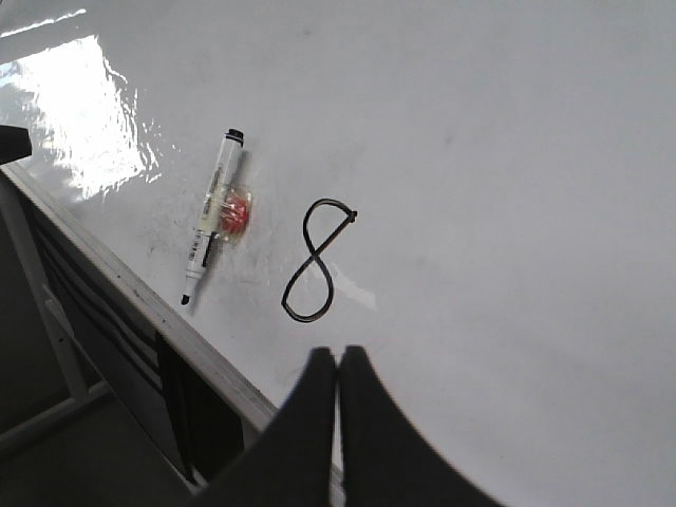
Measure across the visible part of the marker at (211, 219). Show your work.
Actual size ≈ 14.0 cm
Edges: (187, 303), (237, 130)
Size in the image = √((237 - 187)² + (303 - 130)²) = 180 px
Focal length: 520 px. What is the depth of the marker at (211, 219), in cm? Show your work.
Depth = focal length × actual size / size in the image = 520 × 14.0 / 180 = 40.4 cm
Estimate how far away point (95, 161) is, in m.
0.529
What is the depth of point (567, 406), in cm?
25.2
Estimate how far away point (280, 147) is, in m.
0.396
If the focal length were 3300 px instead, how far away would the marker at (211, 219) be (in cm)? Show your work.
Depth = focal length × actual size / size in the image = 3300 × 14.0 / 180 = 256.7 cm
